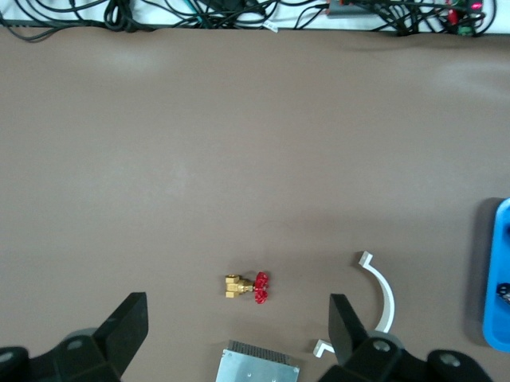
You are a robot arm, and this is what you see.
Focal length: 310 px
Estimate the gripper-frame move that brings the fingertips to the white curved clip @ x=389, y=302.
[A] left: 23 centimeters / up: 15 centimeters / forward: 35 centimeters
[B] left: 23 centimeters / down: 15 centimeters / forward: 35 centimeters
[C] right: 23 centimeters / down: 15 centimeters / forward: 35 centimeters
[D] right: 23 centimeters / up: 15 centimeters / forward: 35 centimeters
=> [C]
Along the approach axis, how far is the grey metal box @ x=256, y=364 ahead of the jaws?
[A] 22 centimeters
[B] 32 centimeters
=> [B]
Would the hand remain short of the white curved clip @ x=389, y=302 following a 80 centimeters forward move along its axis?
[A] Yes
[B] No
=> [B]
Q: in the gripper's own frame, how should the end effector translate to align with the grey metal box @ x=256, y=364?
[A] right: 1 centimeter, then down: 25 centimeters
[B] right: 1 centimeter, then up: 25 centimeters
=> [A]
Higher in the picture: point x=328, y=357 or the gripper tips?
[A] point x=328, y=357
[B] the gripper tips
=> [B]
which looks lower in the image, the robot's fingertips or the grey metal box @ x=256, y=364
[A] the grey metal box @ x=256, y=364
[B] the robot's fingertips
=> [A]
